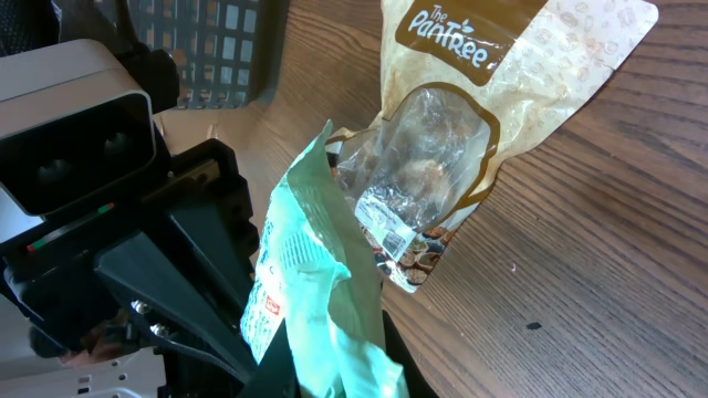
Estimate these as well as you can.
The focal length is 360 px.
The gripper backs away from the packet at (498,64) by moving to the left.
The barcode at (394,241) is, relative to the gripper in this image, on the right.
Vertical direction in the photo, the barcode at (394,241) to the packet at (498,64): up.
